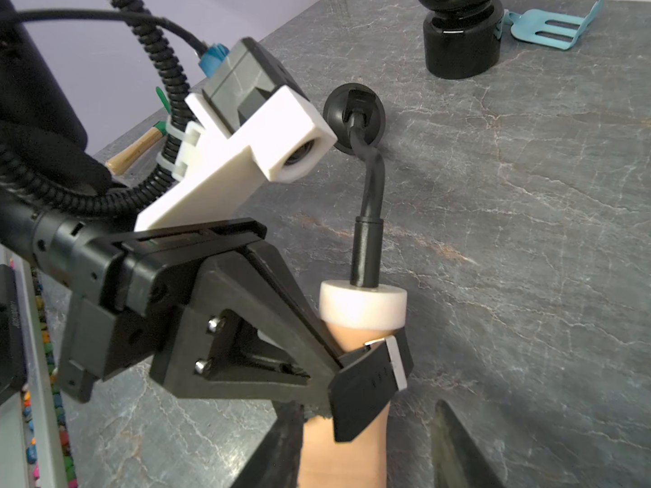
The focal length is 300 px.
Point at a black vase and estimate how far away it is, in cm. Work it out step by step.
Location: (462, 28)
Edges: (423, 31), (501, 31)
Apparent span = 501 - 423 = 78 px
Real span: about 8.9 cm
Depth = focal length * real span / apparent span = 300 * 8.9 / 78 = 34.2 cm
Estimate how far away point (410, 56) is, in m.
0.436
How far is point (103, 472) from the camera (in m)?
0.220
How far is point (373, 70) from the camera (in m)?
0.439
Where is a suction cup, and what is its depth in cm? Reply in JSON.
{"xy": [350, 98], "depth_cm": 28.0}
